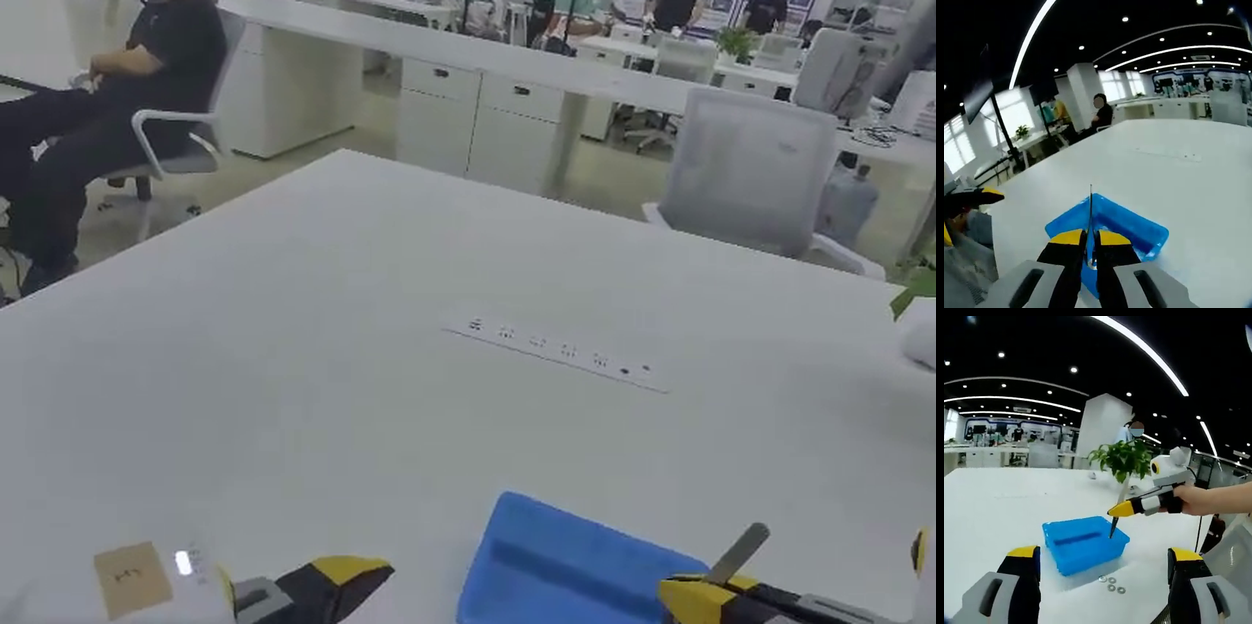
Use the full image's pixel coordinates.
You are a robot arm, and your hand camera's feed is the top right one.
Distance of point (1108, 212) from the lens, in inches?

Approximately 9.4 in

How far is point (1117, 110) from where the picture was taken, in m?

Approximately 2.891 m

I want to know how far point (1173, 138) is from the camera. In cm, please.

Approximately 55.0 cm

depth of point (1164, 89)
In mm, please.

Approximately 4270 mm

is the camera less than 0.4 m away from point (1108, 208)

Yep

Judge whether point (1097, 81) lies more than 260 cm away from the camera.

Yep

